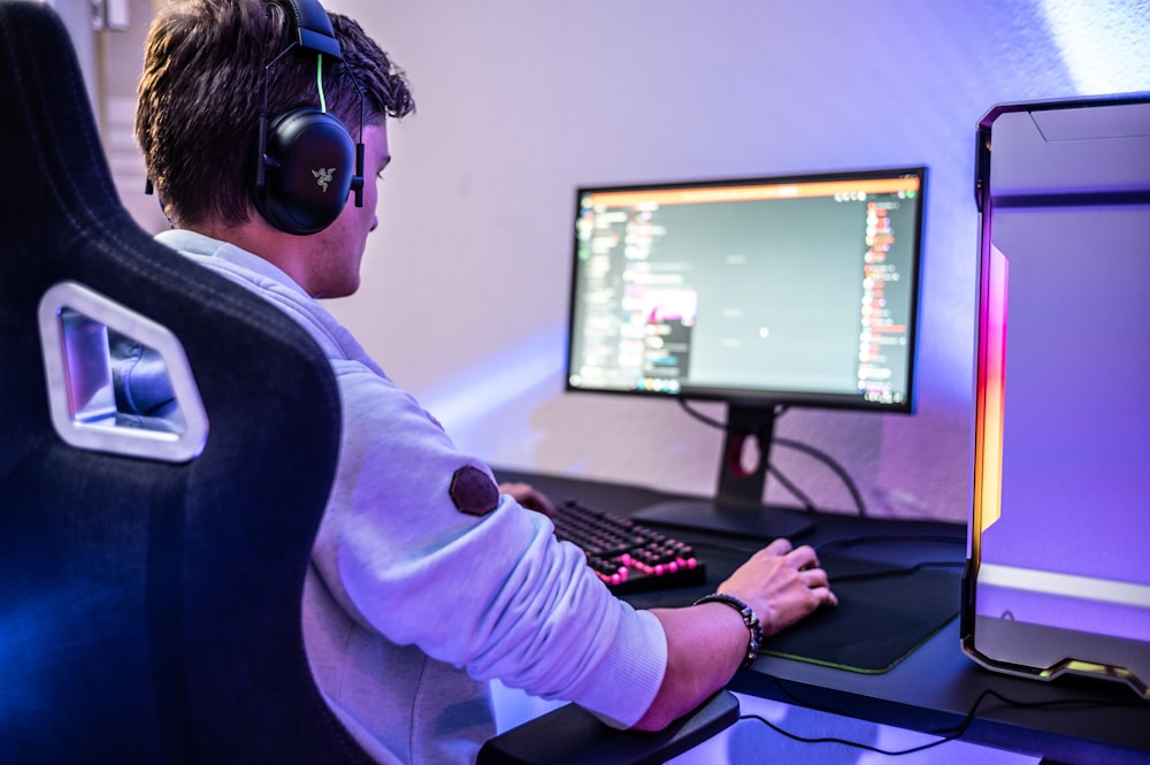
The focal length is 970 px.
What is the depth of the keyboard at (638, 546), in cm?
106.1
